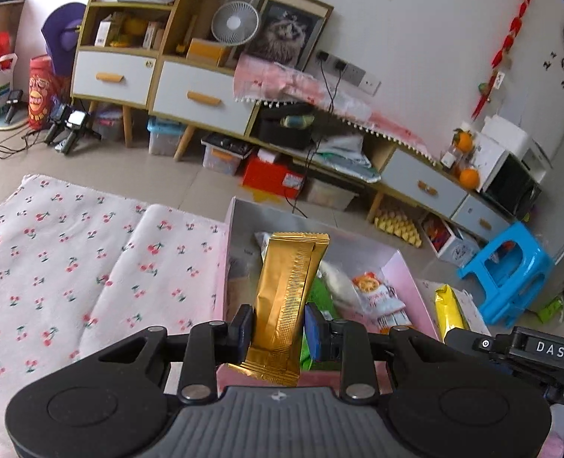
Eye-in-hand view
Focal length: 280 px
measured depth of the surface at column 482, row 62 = 95 cm
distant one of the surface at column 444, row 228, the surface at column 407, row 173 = the surface at column 444, row 228
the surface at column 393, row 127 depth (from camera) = 99 cm
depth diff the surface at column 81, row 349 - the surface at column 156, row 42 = -66 cm
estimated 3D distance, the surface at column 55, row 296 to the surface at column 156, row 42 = 106 cm
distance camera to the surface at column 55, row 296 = 18 cm
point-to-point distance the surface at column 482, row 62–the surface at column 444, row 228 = 95 cm
